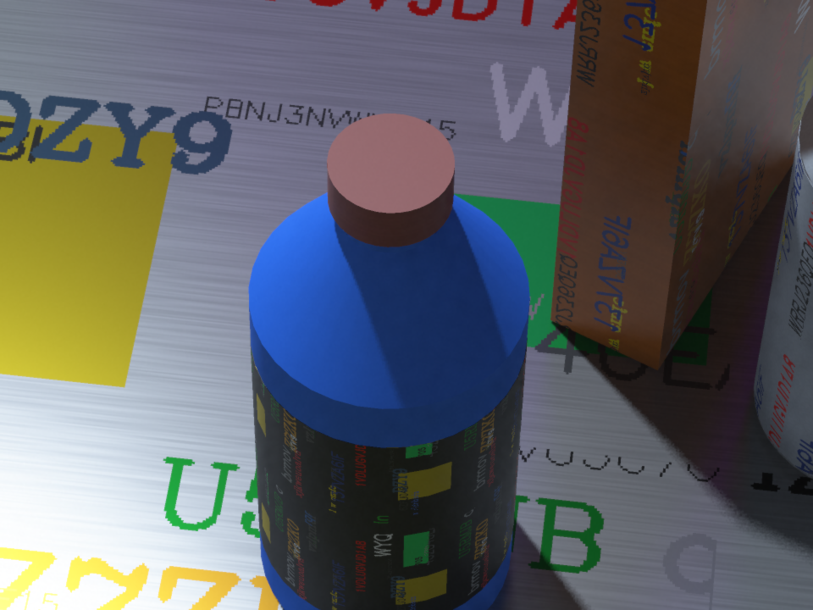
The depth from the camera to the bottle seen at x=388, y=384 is 29.5 in.
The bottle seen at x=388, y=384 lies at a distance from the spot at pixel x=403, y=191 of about 2.0 in.
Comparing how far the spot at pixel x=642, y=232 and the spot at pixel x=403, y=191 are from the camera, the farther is the spot at pixel x=642, y=232.
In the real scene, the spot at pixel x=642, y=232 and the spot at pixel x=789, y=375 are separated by 2.2 in, point to point.
